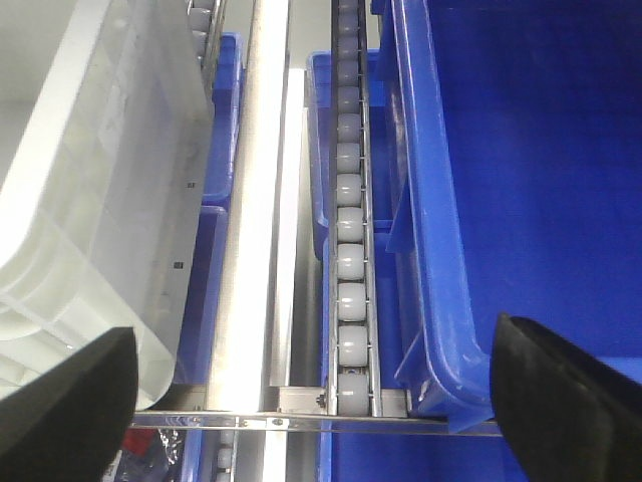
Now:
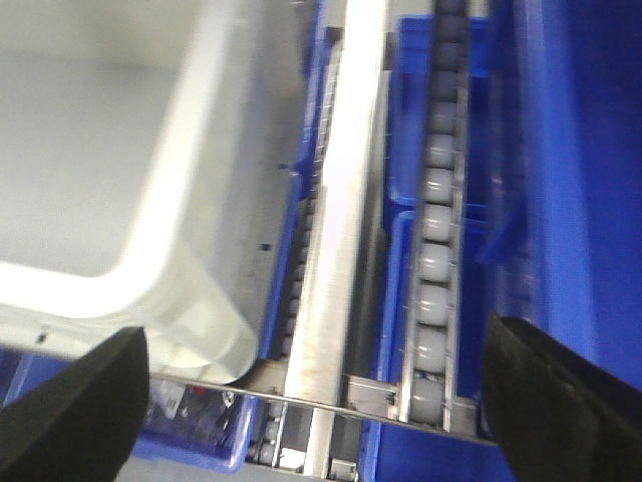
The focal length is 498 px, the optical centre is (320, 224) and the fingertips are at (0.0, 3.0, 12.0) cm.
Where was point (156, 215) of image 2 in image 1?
[21, 194]
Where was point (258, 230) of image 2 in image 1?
[169, 249]
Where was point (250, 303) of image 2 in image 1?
[165, 324]
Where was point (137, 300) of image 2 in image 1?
[0, 276]
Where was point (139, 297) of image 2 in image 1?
[2, 273]
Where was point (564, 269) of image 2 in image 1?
[435, 228]
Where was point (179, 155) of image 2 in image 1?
[45, 137]
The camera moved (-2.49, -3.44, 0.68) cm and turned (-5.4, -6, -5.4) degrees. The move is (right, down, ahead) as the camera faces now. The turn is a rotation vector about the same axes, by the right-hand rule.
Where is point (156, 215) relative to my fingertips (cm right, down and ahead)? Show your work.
Same point in image 1: (21, 194)
Lens distortion: small
With the camera's turn undone = (21, 194) rotated by (5.4, 6, 5.4) degrees = (91, 125)
Parallax in y = 125 - 215 = -90 px
Pixels from centre = 125 - 224 = -99 px
Depth = (focal length * move down - pixels from centre * move ahead) / parallax = (498 * (-3.44) - (-99) * 0.68) / (-90) = (-1713.12 - (-67.32)) / (-90) = -1645.8 / (-90) = 18.3 cm
Right of the camera = (x - centre x) * depth / focal length = (156 - 320) * 18.3 / 498 = -6.0 cm
Down from the camera = (y - centre y) * depth / focal length = (215 - 224) * 18.3 / 498 = -0.3 cm
Offset = (right, down, depth) - fingertips = (-6.0, -0.3, 18.3) - (0.0, 3.0, 12.0) = (-6.0, -3.3, 6.3) cm
Would closing now pinch that exact spot? no
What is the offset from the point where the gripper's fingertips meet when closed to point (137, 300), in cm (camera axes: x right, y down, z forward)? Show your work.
Same point in image 1: (0, 276)
Lens distortion: small
With the camera's turn undone = (0, 276) rotated by (5.4, 6, 5.4) degrees = (69, 201)
Parallax in y = 201 - 300 = -99 px
Pixels from centre = 201 - 224 = -23 px
Depth = (focal length * move down - pixels from centre * move ahead) / parallax = (498 * (-3.44) - (-23) * 0.68) / (-99) = (-1713.12 - (-15.64)) / (-99) = -1697.48 / (-99) = 17.1 cm
Right of the camera = (x - centre x) * depth / focal length = (137 - 320) * 17.1 / 498 = -6.3 cm
Down from the camera = (y - centre y) * depth / focal length = (300 - 224) * 17.1 / 498 = 2.6 cm
Offset = (right, down, depth) - fingertips = (-6.3, 2.6, 17.1) - (0.0, 3.0, 12.0) = (-6.3, -0.4, 5.1) cm
Would closing now pinch that exact spot? no
